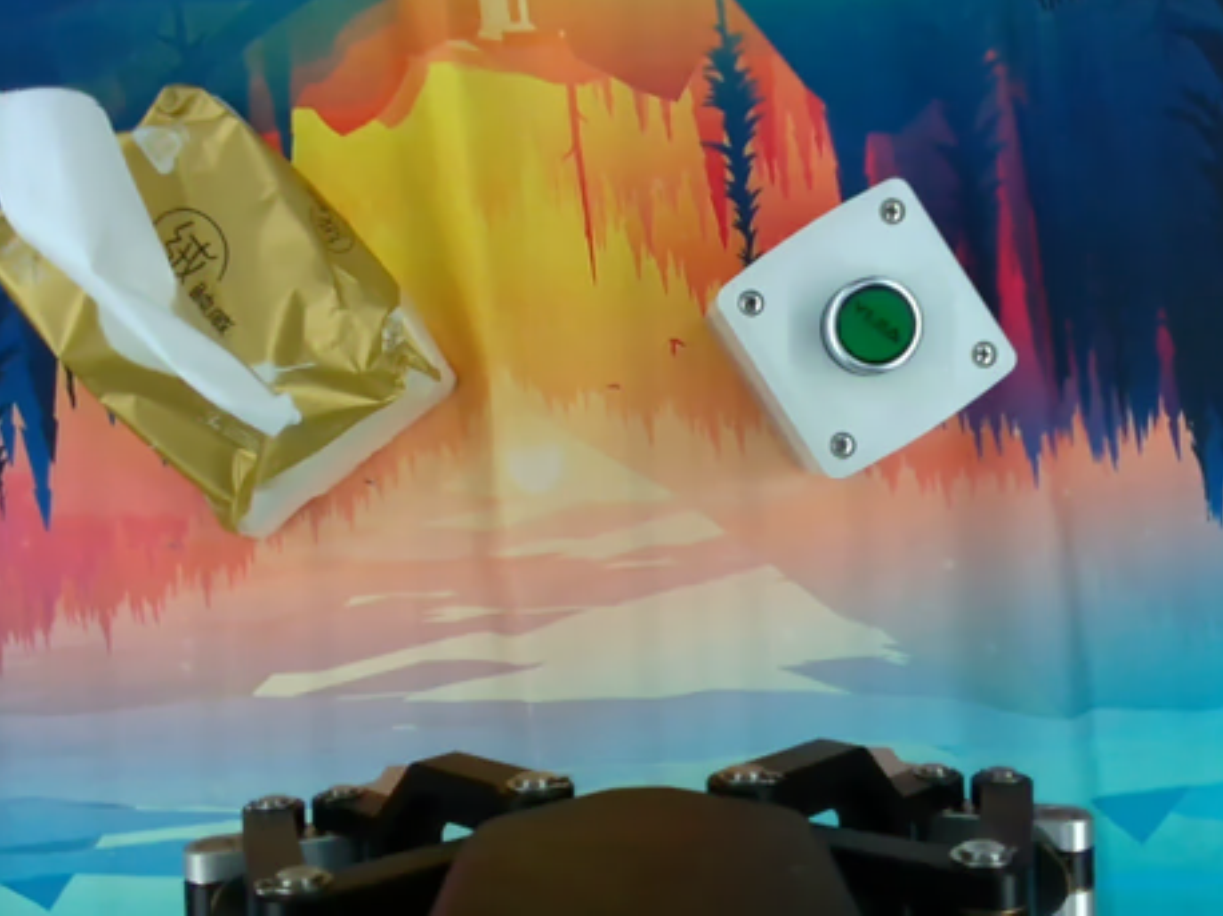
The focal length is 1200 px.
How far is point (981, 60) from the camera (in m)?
0.439
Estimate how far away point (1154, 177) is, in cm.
44.2
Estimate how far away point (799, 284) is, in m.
0.370
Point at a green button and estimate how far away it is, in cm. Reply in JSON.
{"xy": [871, 327], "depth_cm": 36.0}
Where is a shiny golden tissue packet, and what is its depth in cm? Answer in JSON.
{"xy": [284, 287], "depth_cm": 38.6}
